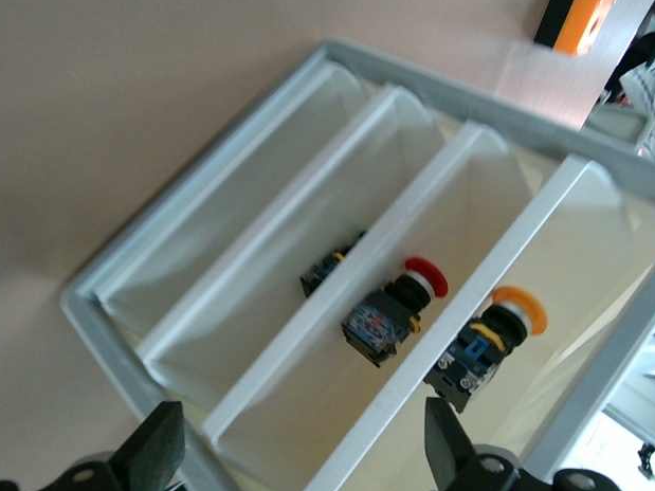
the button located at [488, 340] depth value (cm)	23.7
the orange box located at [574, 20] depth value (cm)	53.1
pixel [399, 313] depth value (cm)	24.0
